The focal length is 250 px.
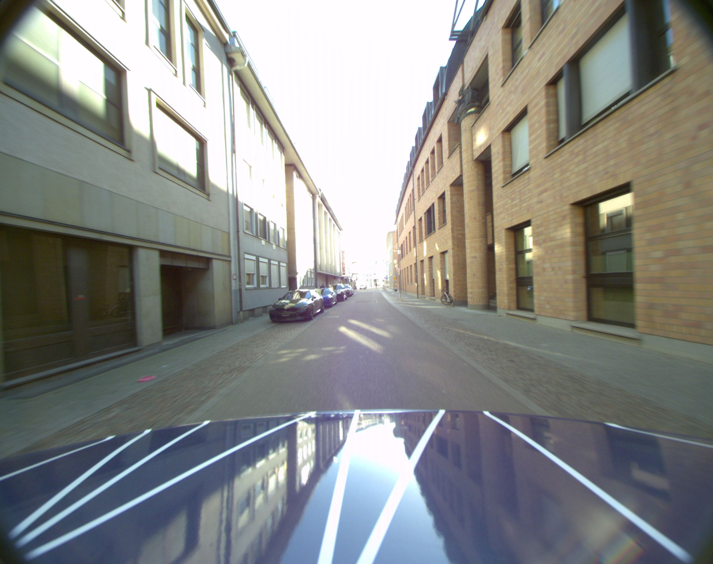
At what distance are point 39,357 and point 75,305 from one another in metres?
1.05

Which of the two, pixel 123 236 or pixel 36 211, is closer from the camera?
pixel 36 211

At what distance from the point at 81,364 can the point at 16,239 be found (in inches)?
101

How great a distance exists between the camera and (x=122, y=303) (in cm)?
640

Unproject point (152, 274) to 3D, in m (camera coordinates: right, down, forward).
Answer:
(-5.53, -0.27, 6.75)

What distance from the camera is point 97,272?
5.82 metres

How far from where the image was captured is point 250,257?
40.3 ft

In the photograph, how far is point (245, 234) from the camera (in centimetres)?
1200

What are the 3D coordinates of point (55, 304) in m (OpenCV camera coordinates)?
(-6.06, 0.39, 5.02)

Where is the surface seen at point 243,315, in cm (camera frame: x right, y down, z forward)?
(-525, 138, 1145)

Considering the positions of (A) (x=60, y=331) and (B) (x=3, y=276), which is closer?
(B) (x=3, y=276)

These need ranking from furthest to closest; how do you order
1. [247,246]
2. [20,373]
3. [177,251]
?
[247,246]
[177,251]
[20,373]

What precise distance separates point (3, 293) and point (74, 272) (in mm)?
942

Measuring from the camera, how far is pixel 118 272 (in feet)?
20.6

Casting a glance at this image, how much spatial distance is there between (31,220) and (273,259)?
10871mm

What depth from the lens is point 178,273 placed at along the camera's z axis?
9153 mm

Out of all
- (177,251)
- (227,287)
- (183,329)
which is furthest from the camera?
(227,287)

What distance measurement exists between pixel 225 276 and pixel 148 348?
162 inches

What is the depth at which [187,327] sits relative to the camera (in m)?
9.31

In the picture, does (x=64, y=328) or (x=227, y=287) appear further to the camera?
(x=227, y=287)

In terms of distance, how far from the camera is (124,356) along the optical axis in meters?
5.96

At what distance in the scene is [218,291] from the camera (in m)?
9.78

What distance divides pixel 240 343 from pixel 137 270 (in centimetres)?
329
